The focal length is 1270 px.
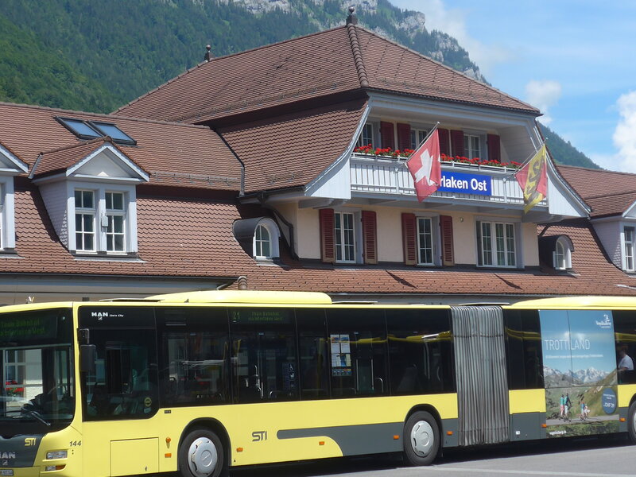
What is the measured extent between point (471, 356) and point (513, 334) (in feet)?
4.06

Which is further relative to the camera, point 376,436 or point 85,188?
point 85,188

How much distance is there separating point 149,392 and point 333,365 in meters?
3.83

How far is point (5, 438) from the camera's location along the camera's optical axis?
58.0 ft

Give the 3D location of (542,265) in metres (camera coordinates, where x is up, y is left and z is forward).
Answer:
(-0.86, -7.27, 41.20)

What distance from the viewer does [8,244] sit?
2740 cm

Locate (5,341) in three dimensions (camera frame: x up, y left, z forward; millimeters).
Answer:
(-1483, 4496, 18199)

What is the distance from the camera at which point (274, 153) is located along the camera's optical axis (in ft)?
116

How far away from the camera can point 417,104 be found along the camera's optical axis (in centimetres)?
3599

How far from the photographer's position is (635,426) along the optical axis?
1032 inches

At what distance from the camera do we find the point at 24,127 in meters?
31.8

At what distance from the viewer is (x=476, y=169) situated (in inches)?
1473

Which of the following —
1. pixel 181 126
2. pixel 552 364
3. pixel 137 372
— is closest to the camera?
pixel 137 372

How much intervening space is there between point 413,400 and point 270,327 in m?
3.42

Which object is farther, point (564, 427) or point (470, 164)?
point (470, 164)

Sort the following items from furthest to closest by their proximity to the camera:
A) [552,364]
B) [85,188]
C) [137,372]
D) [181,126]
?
[181,126], [85,188], [552,364], [137,372]

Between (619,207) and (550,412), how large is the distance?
20.5m

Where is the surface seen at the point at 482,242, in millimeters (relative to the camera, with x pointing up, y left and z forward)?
(-112, -5094, 39312)

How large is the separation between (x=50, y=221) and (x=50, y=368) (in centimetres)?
1182

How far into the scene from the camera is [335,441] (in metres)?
20.7

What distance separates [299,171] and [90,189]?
639 centimetres

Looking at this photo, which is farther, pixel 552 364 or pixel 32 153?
pixel 32 153

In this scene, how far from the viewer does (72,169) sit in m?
28.5
